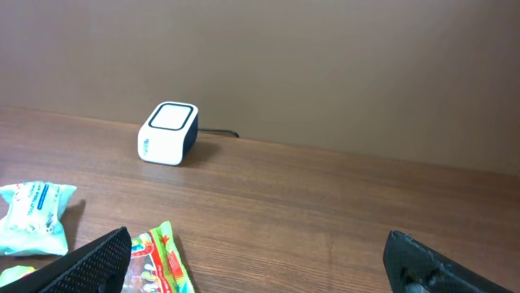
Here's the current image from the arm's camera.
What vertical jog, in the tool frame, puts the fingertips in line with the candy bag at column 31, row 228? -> It's 0.130 meters down.
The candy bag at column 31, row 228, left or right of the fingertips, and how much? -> Approximately 0.248 meters to the left.
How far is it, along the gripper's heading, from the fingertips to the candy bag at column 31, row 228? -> 0.149 meters along the approach axis.
